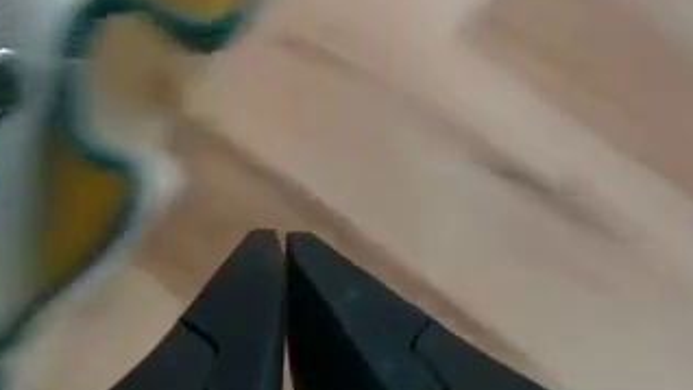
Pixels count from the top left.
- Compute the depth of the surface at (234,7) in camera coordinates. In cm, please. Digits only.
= 18.8
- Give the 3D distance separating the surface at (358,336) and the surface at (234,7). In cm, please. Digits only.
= 13.6
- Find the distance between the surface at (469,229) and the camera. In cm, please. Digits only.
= 19.0
